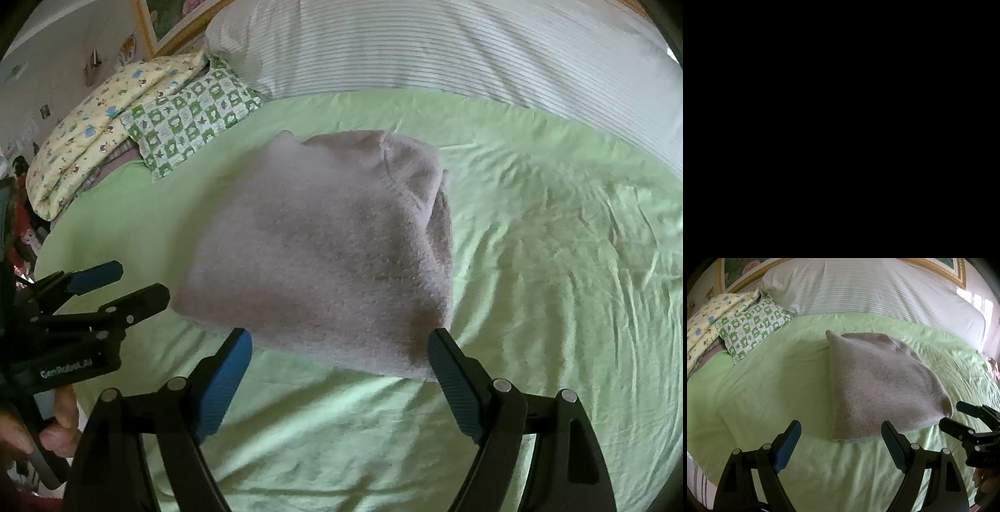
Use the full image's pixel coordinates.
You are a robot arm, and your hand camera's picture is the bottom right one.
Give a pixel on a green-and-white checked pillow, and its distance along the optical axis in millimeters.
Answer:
[751,326], 358 millimeters

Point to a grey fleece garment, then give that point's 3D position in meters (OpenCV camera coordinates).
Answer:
(879,383), at (0.060, -0.010, 0.190)

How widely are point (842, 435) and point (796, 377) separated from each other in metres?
0.18

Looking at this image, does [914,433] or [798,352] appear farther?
[798,352]

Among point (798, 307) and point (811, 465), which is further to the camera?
point (798, 307)

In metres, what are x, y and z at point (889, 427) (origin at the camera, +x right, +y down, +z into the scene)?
(0.042, 0.033, 0.097)

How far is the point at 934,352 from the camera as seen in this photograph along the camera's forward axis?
311mm

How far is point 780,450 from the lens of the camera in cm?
6.8

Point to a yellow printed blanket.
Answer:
(708, 322)

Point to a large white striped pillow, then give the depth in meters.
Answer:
[873,289], 0.342 meters

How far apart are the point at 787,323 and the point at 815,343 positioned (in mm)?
227

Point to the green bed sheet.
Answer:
(765, 383)

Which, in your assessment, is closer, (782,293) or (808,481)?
(808,481)

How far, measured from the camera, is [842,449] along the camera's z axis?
0.17 meters

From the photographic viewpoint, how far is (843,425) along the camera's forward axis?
0.16 m

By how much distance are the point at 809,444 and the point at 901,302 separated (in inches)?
21.95

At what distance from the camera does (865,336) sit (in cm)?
30.0

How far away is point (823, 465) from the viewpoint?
152 millimetres

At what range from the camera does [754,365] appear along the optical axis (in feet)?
0.98

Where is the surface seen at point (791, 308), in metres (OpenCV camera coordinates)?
(-0.235, -0.385, 0.445)

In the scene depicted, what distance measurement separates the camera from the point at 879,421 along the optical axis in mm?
161

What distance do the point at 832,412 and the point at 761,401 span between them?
0.16m
